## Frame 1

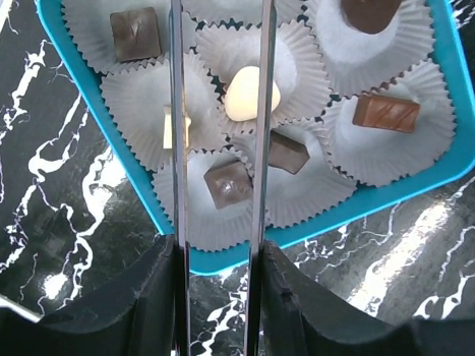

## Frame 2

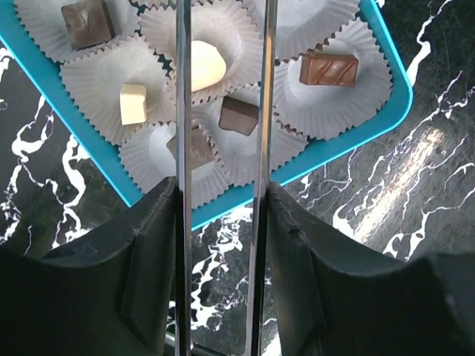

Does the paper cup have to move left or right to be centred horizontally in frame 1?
left
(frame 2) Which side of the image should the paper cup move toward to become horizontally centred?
left
